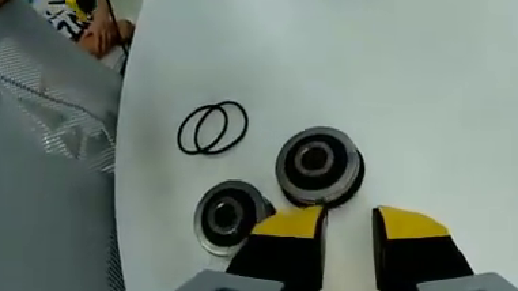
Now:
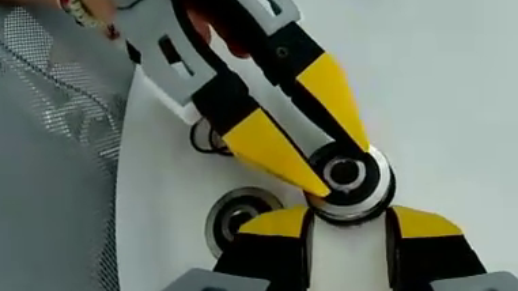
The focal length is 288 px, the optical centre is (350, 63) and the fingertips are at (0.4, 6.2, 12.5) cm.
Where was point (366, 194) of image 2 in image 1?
[334, 178]
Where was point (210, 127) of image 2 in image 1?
[194, 128]
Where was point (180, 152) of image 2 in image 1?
[168, 155]
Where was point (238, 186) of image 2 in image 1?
[221, 181]
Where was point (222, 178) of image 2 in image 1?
[207, 176]
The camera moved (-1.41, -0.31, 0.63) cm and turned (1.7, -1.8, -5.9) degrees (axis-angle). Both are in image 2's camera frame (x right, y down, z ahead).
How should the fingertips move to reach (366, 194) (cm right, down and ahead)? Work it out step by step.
Match in image 1: (334, 178)
Lens distortion: too large to triangulate
Depth by eye ≈ 11.7 cm
Right of the camera ≈ 0.7 cm
Down from the camera ≈ 5.7 cm
From the fingertips = (right, down, depth) - fingertips = (0.7, 5.7, 11.7) - (0.4, 6.2, 12.5) = (0.3, -0.5, -0.8) cm
Would the fingertips close on that exact spot? yes
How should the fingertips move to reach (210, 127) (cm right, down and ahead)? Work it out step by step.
Match in image 1: (194, 128)
Lens distortion: too large to triangulate
Depth by eye ≈ 17.6 cm
Right of the camera ≈ -9.6 cm
Down from the camera ≈ 4.4 cm
From the fingertips = (right, down, depth) - fingertips = (-9.6, 4.4, 17.6) - (0.4, 6.2, 12.5) = (-10.0, -1.8, 5.1) cm
Would the fingertips close on that exact spot? no
